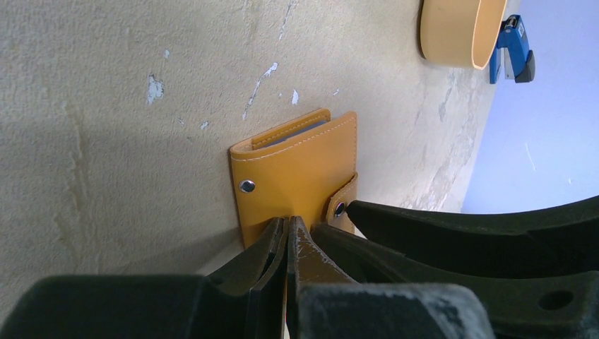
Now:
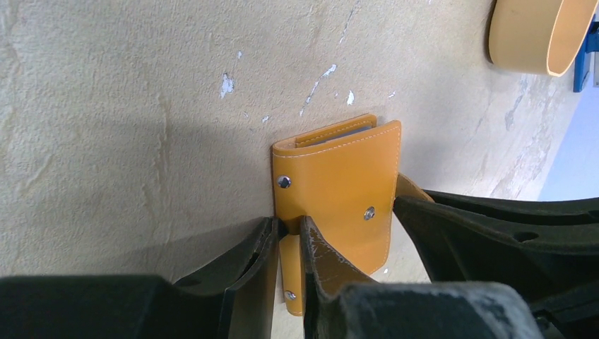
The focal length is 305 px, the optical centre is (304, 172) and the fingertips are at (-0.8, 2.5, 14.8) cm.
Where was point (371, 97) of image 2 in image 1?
[315, 95]
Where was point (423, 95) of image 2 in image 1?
[366, 91]
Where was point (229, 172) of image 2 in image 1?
[168, 188]
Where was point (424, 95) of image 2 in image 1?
[366, 91]
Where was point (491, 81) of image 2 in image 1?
[425, 76]
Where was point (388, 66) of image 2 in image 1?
[330, 63]
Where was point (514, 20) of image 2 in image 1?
[441, 18]
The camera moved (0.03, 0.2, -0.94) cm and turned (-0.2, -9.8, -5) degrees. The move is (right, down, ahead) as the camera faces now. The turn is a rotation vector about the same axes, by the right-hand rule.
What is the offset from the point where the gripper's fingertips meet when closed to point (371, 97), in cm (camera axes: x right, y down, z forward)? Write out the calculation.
Same point in image 1: (315, 95)
Lens distortion: small
Without the rotation = (315, 95) rotated by (0.2, 9.8, 5) degrees = (375, 96)
Disparity in x = 375 - 371 = 4 px, too small to triangulate
Estimated depth: about 17.1 cm
Right of the camera = (x - centre x) * depth / focal length = (371 - 304) * 17.1 / 305 = 3.8 cm
Down from the camera = (y - centre y) * depth / focal length = (97 - 172) * 17.1 / 305 = -4.2 cm
From the fingertips = (right, down, depth) - fingertips = (3.8, -4.2, 17.1) - (-0.8, 2.5, 14.8) = (4.6, -6.7, 2.3) cm
If I closed now, would that point be between the fingertips? no
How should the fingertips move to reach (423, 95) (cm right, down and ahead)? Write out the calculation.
Same point in image 1: (366, 91)
Lens distortion: small
Without the rotation = (366, 91) rotated by (0.2, 9.8, 5) degrees = (430, 94)
Disparity in x = 430 - 423 = 7 px, too small to triangulate
Estimated depth: about 20.6 cm
Right of the camera = (x - centre x) * depth / focal length = (423 - 304) * 20.6 / 305 = 8.0 cm
Down from the camera = (y - centre y) * depth / focal length = (95 - 172) * 20.6 / 305 = -5.2 cm
From the fingertips = (right, down, depth) - fingertips = (8.0, -5.2, 20.6) - (-0.8, 2.5, 14.8) = (8.8, -7.7, 5.8) cm
If I closed now, would that point be between the fingertips? no
